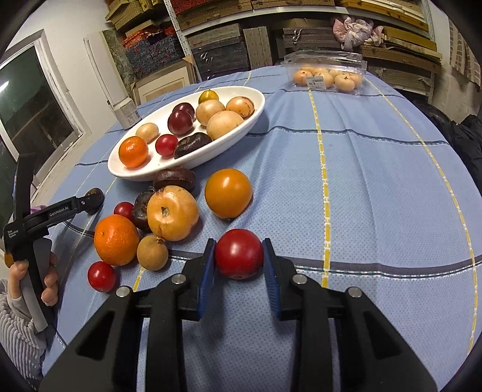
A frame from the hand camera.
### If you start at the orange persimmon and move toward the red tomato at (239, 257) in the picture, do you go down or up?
Down

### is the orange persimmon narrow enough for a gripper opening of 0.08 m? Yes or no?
Yes

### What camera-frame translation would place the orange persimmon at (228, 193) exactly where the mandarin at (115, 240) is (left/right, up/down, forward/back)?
0.096 m to the left, 0.039 m down, 0.007 m back

